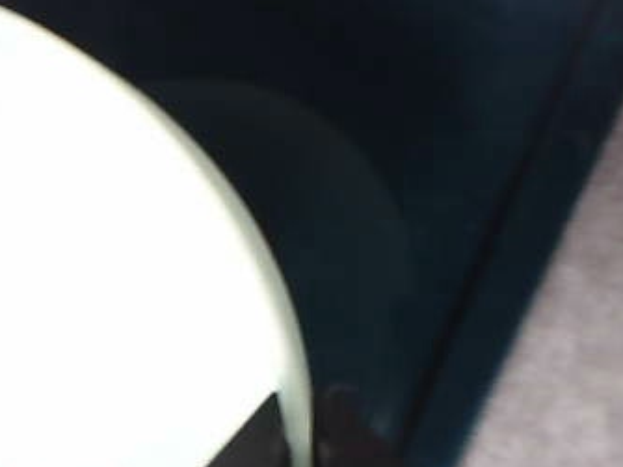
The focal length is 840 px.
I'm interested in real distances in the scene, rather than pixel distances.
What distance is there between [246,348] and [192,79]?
62mm

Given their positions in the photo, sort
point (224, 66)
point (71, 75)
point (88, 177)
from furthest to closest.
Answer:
1. point (224, 66)
2. point (88, 177)
3. point (71, 75)

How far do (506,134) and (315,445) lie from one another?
0.07 m

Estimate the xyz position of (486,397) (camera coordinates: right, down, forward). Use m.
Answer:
(0.033, 0.031, 0.159)

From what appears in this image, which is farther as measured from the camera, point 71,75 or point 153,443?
point 153,443

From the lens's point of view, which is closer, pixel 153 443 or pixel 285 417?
pixel 285 417

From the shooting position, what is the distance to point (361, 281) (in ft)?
0.54

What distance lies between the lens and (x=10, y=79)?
132 millimetres

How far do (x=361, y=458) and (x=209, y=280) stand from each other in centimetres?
5.1

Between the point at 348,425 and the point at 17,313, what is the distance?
0.08m

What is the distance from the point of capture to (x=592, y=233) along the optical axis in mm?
157

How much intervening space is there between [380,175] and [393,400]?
0.04 metres

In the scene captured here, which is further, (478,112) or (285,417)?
(478,112)

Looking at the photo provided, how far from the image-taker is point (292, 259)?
0.17 meters

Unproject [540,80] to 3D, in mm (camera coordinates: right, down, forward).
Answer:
(42, -28, 153)

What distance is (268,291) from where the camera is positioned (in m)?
0.11

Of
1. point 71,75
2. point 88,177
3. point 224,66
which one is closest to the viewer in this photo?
point 71,75

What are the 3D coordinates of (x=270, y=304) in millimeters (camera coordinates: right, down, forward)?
(-5, 9, 106)

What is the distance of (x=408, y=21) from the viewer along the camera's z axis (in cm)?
15.8

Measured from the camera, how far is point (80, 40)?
17.5 centimetres

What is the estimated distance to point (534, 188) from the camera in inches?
6.08

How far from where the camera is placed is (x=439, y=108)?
158 millimetres

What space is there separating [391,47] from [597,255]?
0.06 meters
